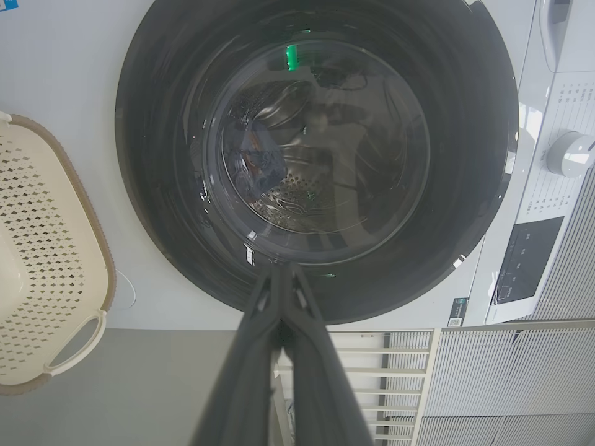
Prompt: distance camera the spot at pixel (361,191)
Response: 44 cm.

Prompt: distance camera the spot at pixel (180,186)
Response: 40 cm.

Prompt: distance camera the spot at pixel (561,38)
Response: 33 cm.

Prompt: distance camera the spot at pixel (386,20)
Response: 31 cm.

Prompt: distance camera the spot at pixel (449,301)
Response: 49 cm.

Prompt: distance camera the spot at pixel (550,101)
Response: 36 cm.

